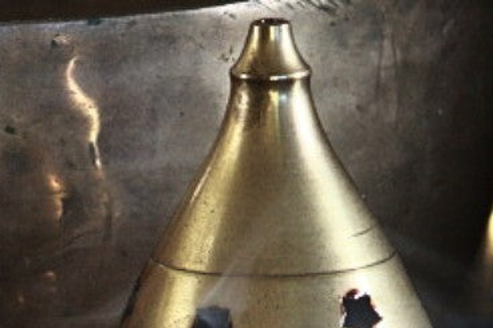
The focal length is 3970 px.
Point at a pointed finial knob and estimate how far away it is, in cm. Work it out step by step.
Location: (271, 54)
Endpoints: (237, 59), (299, 51)
Size in the image = sqrt((299 - 237)**2 + (59 - 51)**2) = 63 px
Actual size ~ 1.0 cm
Depth = focal length * actual size / size in the image = 3970 * 1.0 / 63 = 63.0 cm
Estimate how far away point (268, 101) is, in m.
0.646
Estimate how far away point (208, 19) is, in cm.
74.4
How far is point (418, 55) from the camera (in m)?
0.773
